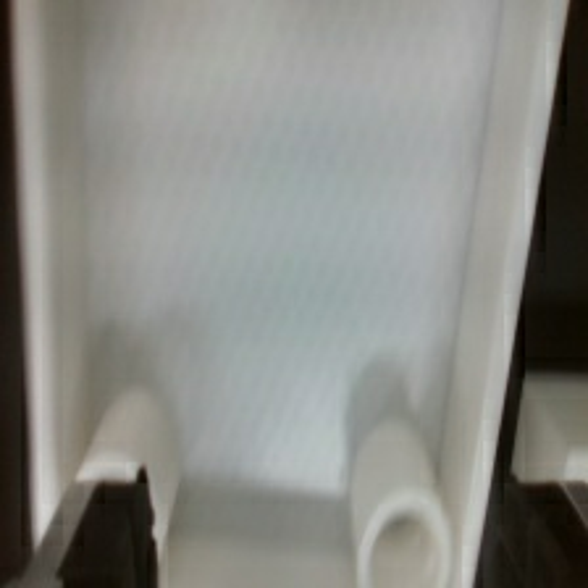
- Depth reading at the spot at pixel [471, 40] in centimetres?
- 14.3cm.
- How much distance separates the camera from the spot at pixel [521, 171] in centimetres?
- 14.0cm.
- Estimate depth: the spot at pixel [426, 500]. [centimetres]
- 14.6cm.
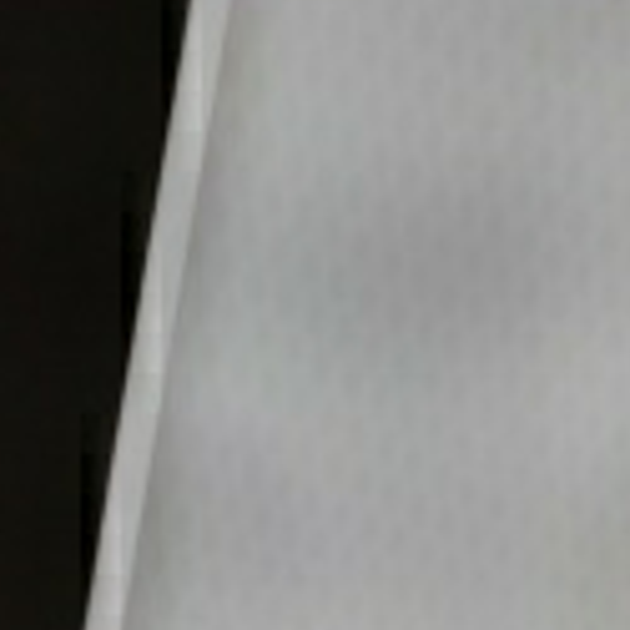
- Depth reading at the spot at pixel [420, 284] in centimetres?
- 17.1cm.
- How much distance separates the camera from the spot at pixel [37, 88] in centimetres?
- 16.0cm.
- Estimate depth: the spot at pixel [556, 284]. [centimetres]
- 17.4cm.
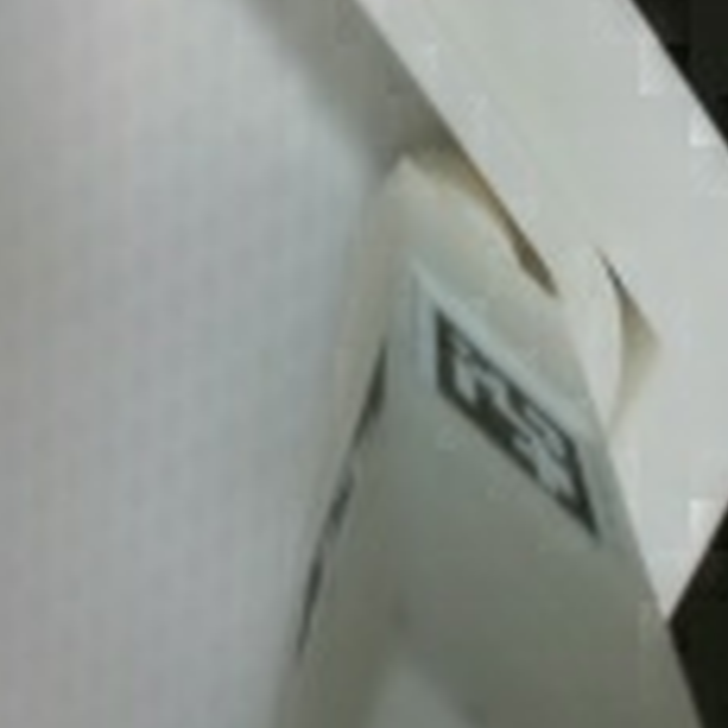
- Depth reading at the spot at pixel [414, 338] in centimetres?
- 10.8cm.
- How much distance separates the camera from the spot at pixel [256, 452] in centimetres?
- 20.0cm.
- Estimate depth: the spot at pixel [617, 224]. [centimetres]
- 16.5cm.
